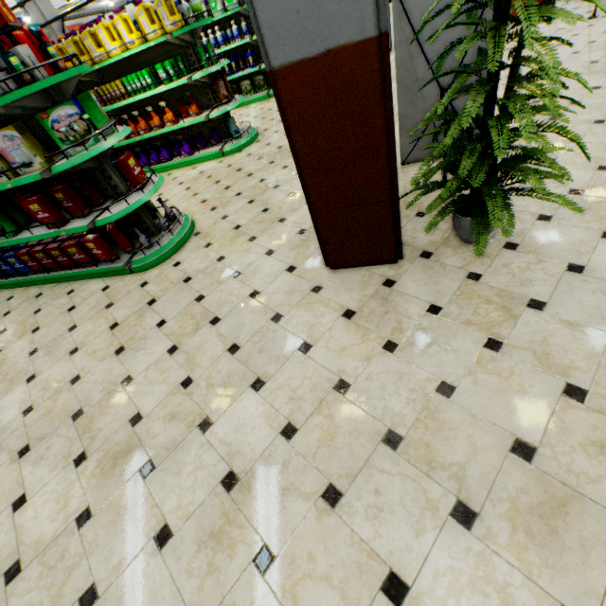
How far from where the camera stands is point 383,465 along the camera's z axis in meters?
1.63

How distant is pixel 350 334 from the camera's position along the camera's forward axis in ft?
7.46

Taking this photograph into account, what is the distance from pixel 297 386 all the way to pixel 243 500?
2.38ft

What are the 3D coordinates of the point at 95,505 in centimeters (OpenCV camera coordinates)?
(-133, 129, 194)

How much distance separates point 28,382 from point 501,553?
393cm

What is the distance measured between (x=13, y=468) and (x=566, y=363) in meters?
3.87

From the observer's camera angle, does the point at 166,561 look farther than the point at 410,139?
No

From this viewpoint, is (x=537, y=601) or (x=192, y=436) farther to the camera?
(x=192, y=436)

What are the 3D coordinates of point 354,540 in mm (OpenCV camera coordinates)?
(248, 1140, 1456)

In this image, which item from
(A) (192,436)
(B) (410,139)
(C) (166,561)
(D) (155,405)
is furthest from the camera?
(B) (410,139)

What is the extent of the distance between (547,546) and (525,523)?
0.31ft

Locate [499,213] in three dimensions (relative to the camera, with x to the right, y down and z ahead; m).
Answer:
(1.22, -0.55, 1.87)

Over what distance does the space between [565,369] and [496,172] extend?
1.47 meters

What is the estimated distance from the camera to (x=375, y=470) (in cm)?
163

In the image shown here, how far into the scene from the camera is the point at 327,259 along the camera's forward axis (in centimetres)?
281

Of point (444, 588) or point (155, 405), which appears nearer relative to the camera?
point (444, 588)

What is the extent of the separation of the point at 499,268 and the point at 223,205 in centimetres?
364

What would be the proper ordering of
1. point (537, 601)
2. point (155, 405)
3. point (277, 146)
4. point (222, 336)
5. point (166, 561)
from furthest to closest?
point (277, 146)
point (222, 336)
point (155, 405)
point (166, 561)
point (537, 601)

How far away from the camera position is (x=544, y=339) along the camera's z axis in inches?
72.6

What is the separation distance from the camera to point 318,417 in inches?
75.4

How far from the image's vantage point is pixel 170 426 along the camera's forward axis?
7.14 ft

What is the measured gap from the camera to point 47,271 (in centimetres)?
425

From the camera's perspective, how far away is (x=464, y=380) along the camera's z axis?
5.96 feet
